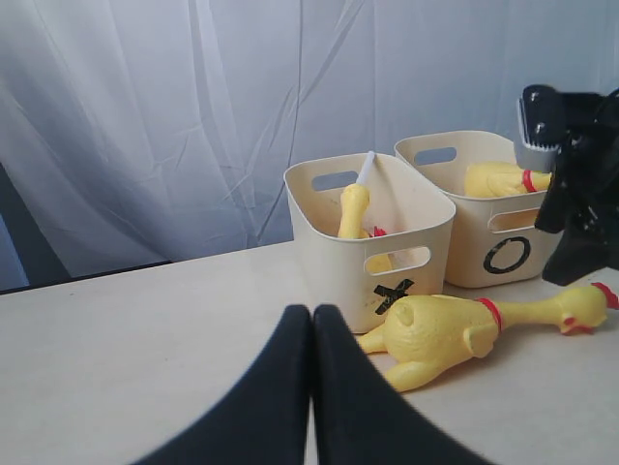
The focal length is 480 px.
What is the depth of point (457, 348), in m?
0.503
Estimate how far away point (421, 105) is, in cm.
88.8
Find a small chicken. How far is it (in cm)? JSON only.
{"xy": [430, 333], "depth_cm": 49.2}
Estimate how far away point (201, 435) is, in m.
0.064
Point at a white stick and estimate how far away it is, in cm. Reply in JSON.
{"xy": [368, 162], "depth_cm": 72.2}
